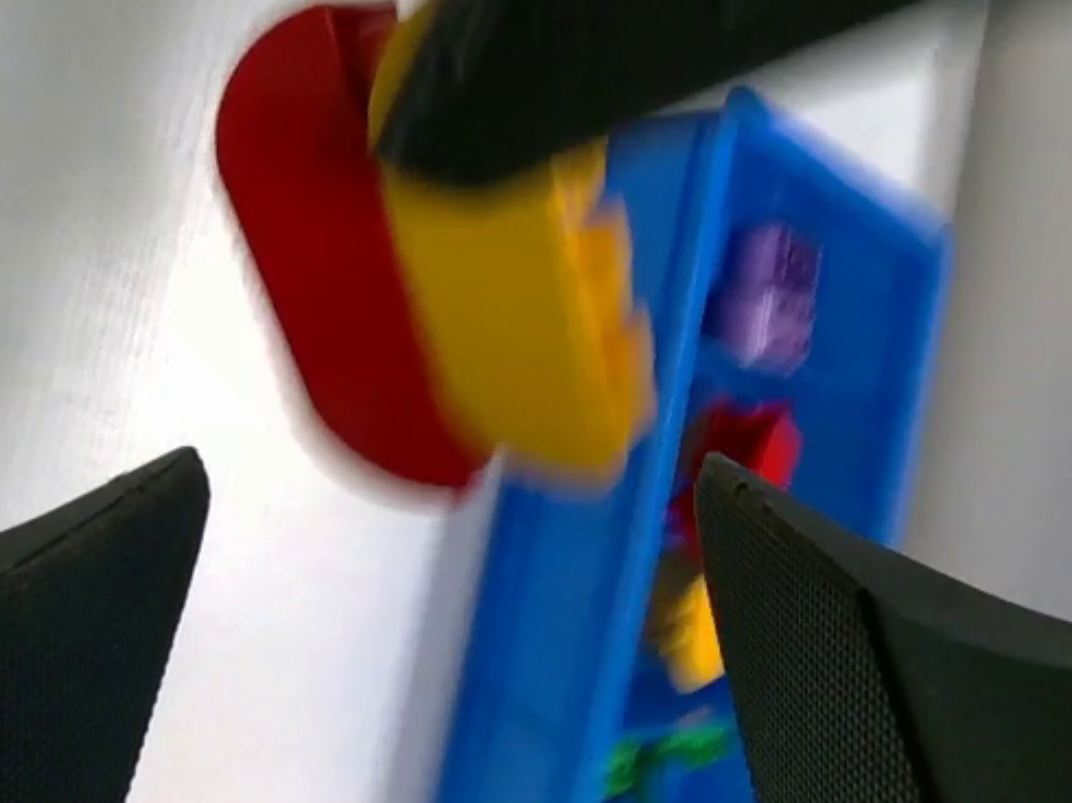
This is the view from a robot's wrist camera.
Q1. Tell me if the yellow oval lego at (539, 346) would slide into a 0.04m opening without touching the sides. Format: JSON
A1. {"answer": true}

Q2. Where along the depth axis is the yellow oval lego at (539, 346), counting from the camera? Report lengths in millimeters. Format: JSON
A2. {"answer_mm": 98}

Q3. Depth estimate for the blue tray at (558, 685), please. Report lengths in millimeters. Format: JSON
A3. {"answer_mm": 326}

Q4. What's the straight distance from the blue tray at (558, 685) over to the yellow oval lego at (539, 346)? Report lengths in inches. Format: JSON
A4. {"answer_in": 10.2}

